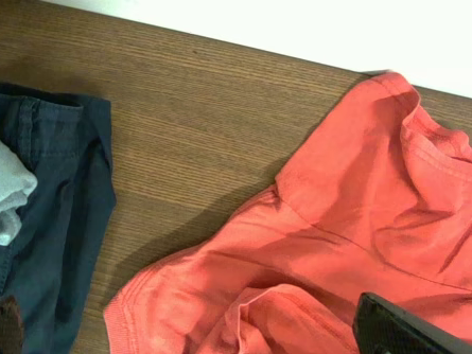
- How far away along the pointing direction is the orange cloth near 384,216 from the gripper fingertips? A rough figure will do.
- 18 centimetres.
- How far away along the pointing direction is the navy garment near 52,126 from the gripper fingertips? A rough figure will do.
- 16 centimetres.
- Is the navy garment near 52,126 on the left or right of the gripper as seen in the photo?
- Left.
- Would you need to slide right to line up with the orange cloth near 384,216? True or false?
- True.
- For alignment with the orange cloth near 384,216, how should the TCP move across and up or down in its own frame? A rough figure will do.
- Right: 16 centimetres, down: 7 centimetres.
